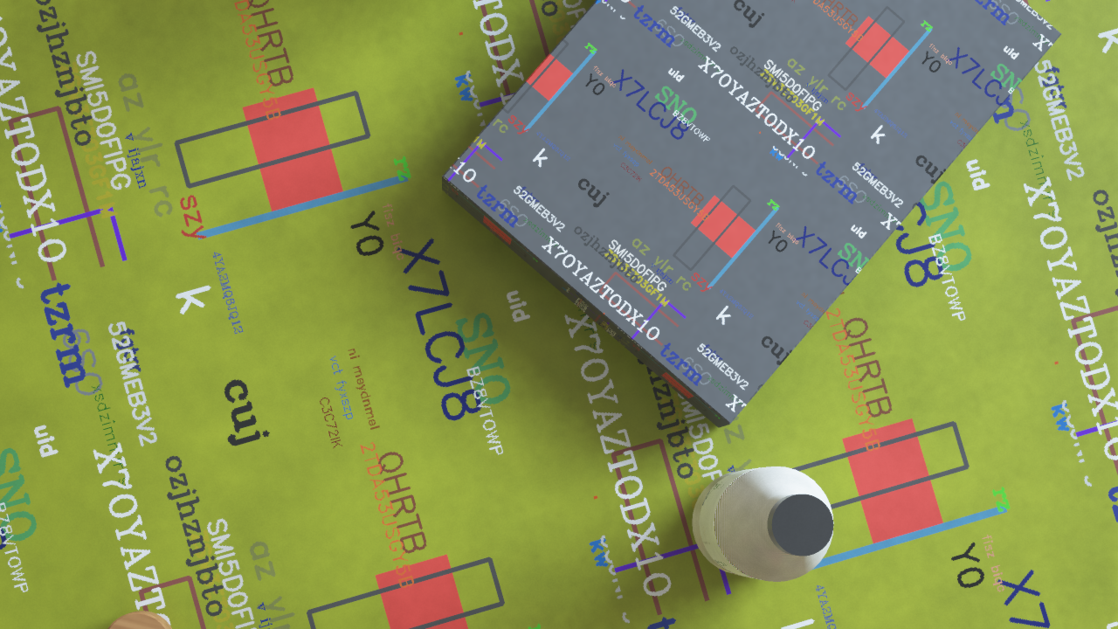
how far is the spot at (695, 121) from the bottle at (763, 523) in real life 0.9 feet.
Which is the more faraway one, the bottle at (763, 523) or the spot at (275, 145)? The spot at (275, 145).
please estimate depth for the spot at (695, 121) 4.5 feet.
Could you estimate how far the box at (734, 163) is from the camera? 4.5 feet.
Please tell me the depth of the spot at (838, 106) as seen from the camera. 4.5 feet.
